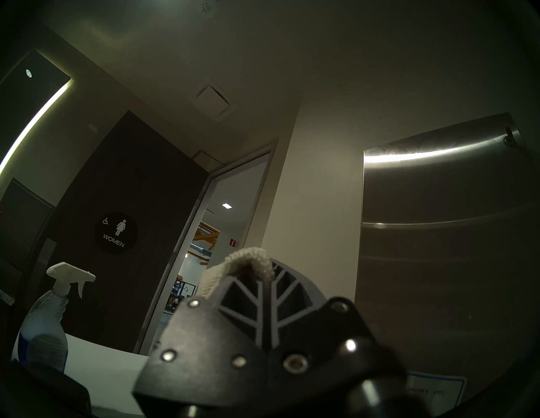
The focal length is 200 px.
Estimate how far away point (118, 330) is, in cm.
125.9
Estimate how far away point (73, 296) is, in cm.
107.7
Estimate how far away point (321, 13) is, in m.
0.95
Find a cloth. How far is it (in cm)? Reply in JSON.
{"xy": [255, 257], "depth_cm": 9.2}
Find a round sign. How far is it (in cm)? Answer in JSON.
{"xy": [117, 231], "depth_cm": 136.8}
